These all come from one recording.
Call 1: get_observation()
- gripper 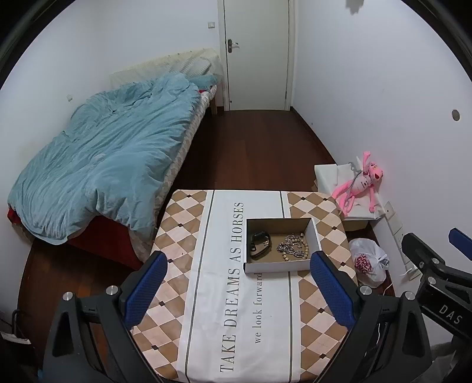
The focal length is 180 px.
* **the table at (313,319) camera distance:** 334 mm
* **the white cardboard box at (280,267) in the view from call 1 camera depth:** 396 mm
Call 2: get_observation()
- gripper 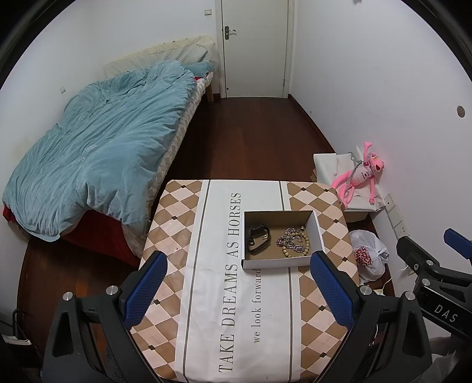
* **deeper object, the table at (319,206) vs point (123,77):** point (123,77)
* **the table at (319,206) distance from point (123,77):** 2046 mm
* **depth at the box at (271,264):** 375 mm
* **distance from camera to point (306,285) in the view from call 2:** 375 mm
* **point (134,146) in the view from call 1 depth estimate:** 581 mm
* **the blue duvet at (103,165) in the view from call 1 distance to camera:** 477 mm
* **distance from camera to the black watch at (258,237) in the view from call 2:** 459 mm
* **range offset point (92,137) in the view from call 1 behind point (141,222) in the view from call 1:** 374 mm
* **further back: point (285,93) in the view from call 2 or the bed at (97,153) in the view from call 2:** point (285,93) in the view from call 2
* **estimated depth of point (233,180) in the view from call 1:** 1329 mm
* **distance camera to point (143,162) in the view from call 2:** 513 mm
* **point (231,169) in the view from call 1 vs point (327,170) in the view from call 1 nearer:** point (327,170) in the view from call 1
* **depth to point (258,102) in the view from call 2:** 2107 mm
